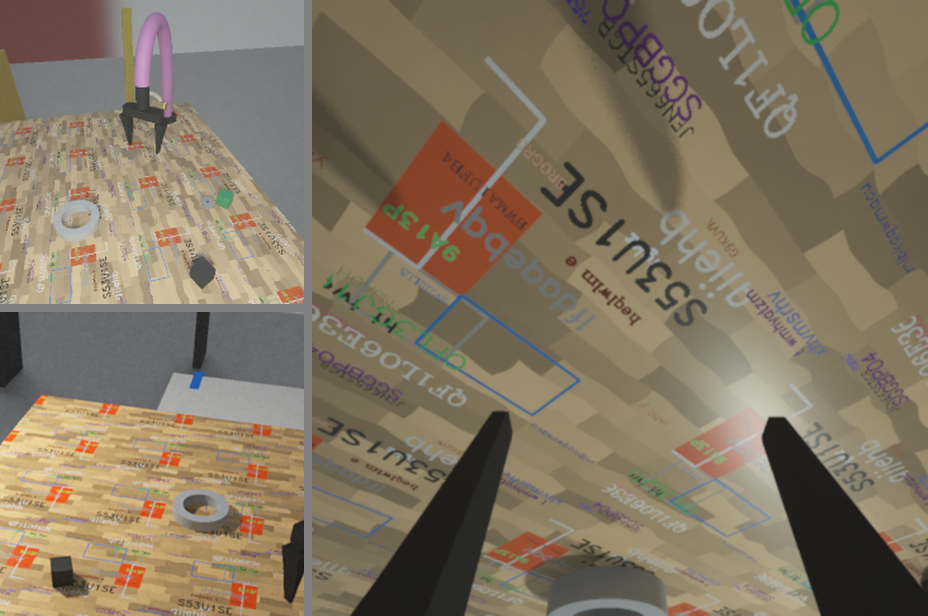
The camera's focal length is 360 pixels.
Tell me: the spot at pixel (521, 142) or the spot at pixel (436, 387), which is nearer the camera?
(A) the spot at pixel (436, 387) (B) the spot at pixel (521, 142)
(B) the spot at pixel (521, 142)
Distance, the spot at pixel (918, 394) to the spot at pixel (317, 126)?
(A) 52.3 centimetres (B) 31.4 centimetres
(B) 31.4 centimetres
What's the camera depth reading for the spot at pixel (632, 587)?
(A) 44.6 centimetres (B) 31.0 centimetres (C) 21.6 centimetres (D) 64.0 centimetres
(B) 31.0 centimetres
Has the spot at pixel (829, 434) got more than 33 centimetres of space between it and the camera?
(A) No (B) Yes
(A) No
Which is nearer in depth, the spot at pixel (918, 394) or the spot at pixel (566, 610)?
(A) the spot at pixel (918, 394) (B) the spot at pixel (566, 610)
(A) the spot at pixel (918, 394)
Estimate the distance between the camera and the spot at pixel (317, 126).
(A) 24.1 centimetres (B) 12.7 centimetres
(B) 12.7 centimetres
